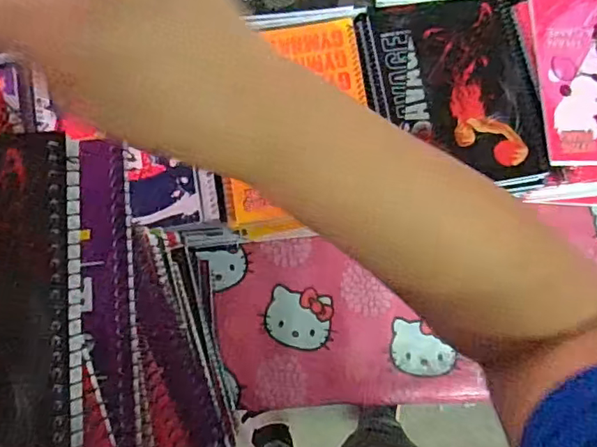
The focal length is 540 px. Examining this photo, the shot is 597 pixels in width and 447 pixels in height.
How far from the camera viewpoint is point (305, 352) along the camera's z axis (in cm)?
65.7

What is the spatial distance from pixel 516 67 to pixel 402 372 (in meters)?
0.368

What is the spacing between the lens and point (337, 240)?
26.2 centimetres

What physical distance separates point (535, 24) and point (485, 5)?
5.5 cm

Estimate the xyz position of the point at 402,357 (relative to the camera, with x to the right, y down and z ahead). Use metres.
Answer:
(0.125, 0.161, 0.652)

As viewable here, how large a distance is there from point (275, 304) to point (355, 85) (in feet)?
0.915

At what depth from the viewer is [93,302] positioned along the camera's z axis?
28.1 centimetres

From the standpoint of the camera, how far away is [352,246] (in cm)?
26.4

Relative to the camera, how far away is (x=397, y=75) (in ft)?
1.812

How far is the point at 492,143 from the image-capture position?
1.776 feet

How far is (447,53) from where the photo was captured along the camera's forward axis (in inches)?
21.85

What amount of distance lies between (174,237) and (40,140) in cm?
30.3

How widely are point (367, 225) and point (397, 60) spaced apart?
346 mm

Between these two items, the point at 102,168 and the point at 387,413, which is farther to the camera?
the point at 387,413

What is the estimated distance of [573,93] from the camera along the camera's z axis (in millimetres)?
542

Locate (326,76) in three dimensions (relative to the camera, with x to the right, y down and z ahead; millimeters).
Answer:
(29, -151, 558)

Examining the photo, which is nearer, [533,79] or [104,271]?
[104,271]

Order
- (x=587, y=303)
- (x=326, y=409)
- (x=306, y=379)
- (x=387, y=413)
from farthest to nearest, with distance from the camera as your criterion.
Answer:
(x=326, y=409) > (x=387, y=413) > (x=306, y=379) > (x=587, y=303)

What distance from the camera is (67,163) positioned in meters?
0.238

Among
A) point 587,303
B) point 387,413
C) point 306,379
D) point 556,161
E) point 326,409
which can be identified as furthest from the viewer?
point 326,409

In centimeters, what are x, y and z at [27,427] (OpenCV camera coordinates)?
(-11.0, 8.3, 22.4)

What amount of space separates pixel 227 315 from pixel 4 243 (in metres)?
0.442

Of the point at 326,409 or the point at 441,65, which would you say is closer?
the point at 441,65
